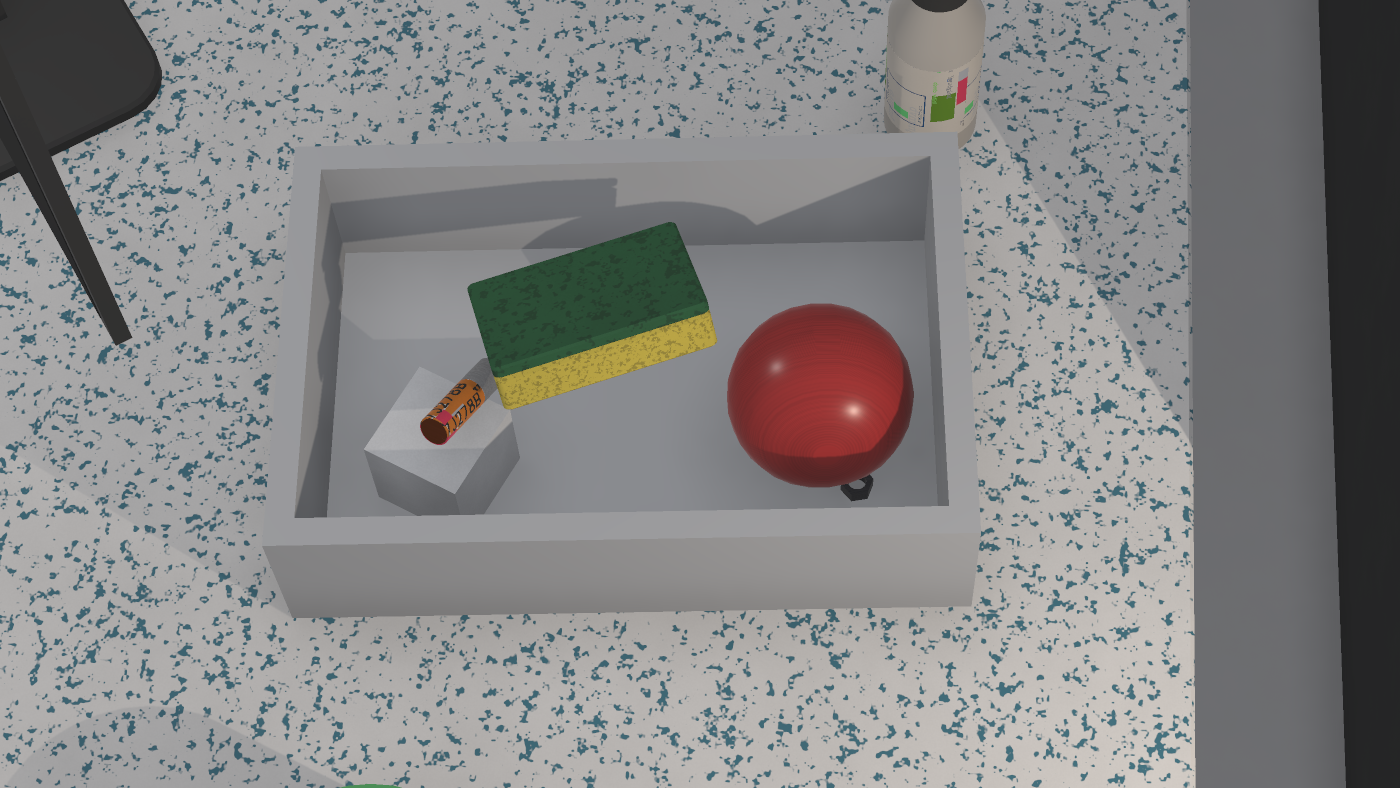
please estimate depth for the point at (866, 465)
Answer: 1157mm
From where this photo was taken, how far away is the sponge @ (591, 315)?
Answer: 1144mm
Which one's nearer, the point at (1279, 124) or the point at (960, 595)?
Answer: the point at (960, 595)
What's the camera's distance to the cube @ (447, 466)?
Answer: 1157mm
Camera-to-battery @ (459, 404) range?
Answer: 1150mm
